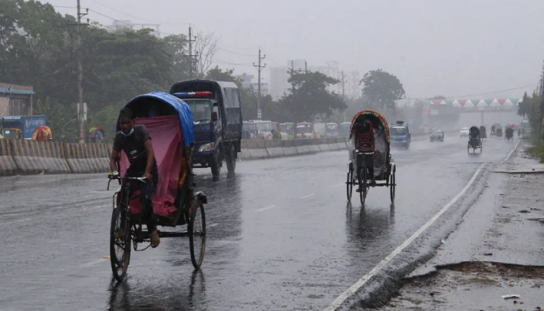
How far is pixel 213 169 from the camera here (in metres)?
26.9

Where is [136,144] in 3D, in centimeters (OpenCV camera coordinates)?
(-150, -12, 896)

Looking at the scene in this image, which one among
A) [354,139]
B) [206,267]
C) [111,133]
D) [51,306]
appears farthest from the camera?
[111,133]

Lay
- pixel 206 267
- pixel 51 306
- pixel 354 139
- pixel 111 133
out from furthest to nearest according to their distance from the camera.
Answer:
pixel 111 133 → pixel 354 139 → pixel 206 267 → pixel 51 306

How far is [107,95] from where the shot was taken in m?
75.0

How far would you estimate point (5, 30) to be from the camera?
73.2 metres

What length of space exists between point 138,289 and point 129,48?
69.8 m

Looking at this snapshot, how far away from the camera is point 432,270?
9.92m

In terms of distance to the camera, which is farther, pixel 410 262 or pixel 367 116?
pixel 367 116

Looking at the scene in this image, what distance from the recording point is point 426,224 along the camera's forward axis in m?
14.5

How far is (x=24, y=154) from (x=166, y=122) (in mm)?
19550

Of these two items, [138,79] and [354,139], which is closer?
[354,139]

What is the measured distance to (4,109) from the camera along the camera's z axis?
191 ft

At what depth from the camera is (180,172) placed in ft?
31.4

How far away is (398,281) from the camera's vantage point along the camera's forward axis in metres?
9.05

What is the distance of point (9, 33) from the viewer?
7312 centimetres

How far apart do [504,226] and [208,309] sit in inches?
345

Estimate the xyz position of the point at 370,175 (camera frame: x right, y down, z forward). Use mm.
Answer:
(2177, 450, 18031)

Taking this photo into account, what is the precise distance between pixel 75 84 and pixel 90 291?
69.5m

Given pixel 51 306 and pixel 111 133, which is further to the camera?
pixel 111 133

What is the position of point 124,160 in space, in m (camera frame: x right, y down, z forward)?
(-1.72, 0.05, 9.48)

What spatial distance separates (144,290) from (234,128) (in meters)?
23.8

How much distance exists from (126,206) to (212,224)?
5.44 m
